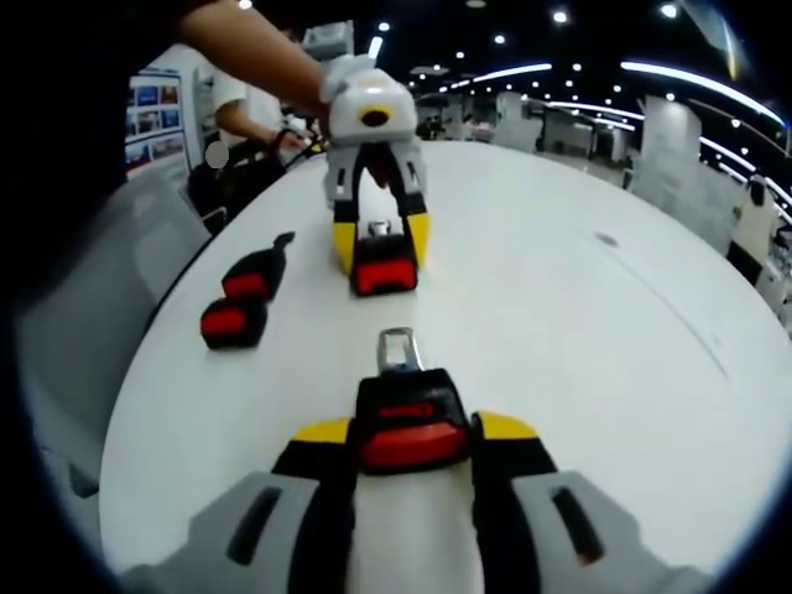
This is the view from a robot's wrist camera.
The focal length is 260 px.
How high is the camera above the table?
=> approximately 0.127 m
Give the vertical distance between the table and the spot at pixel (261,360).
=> approximately 0.000 m
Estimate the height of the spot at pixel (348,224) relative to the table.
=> approximately 0.046 m
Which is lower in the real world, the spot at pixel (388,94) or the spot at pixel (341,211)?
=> the spot at pixel (341,211)
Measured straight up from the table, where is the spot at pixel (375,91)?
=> approximately 0.159 m
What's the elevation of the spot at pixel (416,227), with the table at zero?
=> approximately 0.037 m
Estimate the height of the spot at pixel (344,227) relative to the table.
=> approximately 0.044 m
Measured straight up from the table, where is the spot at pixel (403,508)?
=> approximately 0.000 m
